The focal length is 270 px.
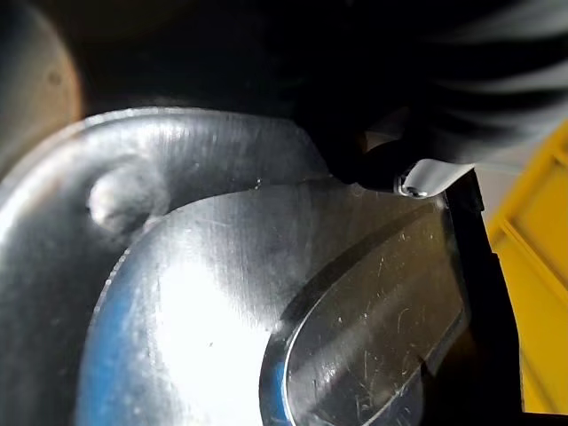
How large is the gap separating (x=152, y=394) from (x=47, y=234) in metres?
0.06

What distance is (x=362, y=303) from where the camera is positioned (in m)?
0.11

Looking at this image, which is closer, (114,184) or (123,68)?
(123,68)

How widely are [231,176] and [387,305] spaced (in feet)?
0.28

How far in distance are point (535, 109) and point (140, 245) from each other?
10.3cm

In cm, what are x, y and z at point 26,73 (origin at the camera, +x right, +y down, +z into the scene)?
(-7.6, -4.3, 7.6)

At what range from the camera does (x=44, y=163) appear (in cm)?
8.8

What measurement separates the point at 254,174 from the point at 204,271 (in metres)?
0.04

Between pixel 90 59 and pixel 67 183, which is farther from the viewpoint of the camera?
pixel 67 183

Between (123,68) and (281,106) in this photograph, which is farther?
(281,106)

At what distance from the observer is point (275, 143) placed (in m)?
0.10

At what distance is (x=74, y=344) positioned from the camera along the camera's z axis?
0.220ft

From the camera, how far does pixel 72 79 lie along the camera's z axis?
8.2 cm

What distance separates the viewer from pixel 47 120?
0.280 feet

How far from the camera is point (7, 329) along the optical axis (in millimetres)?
62

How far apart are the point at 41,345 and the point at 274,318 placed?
66 millimetres

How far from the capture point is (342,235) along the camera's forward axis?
0.339ft

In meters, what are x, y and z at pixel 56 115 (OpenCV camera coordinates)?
(-0.076, -0.034, 0.086)

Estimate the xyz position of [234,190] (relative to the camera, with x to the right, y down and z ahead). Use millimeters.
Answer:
(-19, -10, 89)

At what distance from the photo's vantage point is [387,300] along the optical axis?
0.386ft

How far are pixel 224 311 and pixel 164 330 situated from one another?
0.02 metres
